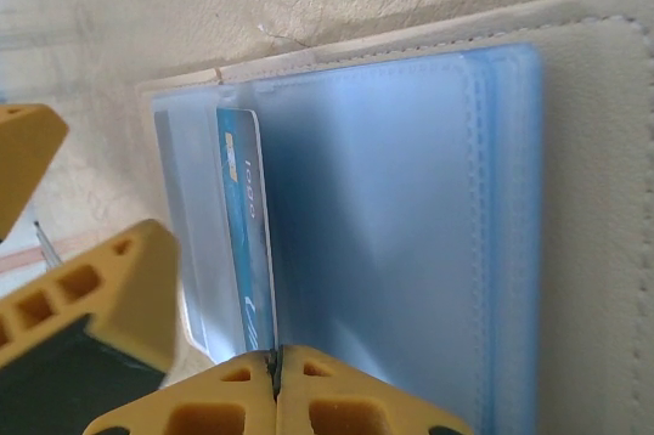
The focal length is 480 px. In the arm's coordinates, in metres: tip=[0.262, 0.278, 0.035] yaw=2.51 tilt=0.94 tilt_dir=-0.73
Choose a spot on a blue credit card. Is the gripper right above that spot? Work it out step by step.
Blue credit card: at (240, 159)
Where the gripper would land: (358, 331)
Offset right in the image: about -0.033 m
Offset up in the image: about 0.033 m
Image right, in the arm's axes = (cos(yaw), sin(yaw)) = (cos(2.51), sin(2.51)) = (-0.807, 0.590)
Image up, in the arm's axes = (-sin(yaw), cos(yaw)) = (-0.590, -0.807)
Move = offset right * image right + offset up * image up = -0.033 * (-0.807, 0.590) + 0.033 * (-0.590, -0.807) = (0.007, -0.046) m
Target = tip + move = (0.262, 0.278) + (0.007, -0.046) = (0.269, 0.232) m
Length of the move = sqrt(0.007^2 + (-0.046)^2) = 0.047 m
Lined up (within 0.02 m)? 0.047 >= 0.02, so no
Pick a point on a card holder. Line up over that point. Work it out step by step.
Card holder: at (402, 164)
Where the gripper would land: (358, 331)
Offset right in the image: about 0.008 m
Offset up in the image: about 0.041 m
Image right, in the arm's axes = (cos(yaw), sin(yaw)) = (cos(2.51), sin(2.51)) = (-0.807, 0.590)
Image up, in the arm's axes = (-sin(yaw), cos(yaw)) = (-0.590, -0.807)
Move = offset right * image right + offset up * image up = 0.008 * (-0.807, 0.590) + 0.041 * (-0.590, -0.807) = (-0.031, -0.028) m
Target = tip + move = (0.262, 0.278) + (-0.031, -0.028) = (0.231, 0.250) m
Length of the move = sqrt((-0.031)^2 + (-0.028)^2) = 0.042 m
Lined up before the move (within 0.02 m)? 0.042 >= 0.02, so no
